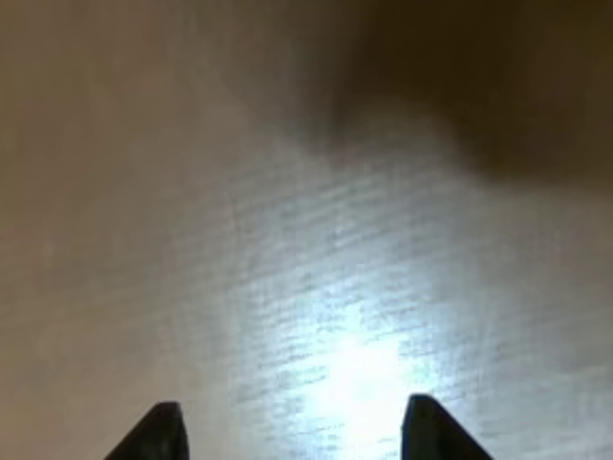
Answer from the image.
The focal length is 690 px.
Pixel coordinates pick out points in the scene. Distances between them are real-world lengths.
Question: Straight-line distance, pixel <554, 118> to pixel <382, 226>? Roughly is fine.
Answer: roughly 4cm

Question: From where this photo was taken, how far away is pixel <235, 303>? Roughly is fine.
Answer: roughly 15cm

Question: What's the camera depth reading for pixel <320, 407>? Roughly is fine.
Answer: roughly 15cm

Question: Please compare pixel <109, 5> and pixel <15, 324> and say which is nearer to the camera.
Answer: pixel <109, 5>

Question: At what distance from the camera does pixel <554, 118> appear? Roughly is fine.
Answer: roughly 12cm

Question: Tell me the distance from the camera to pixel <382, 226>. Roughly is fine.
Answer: roughly 14cm

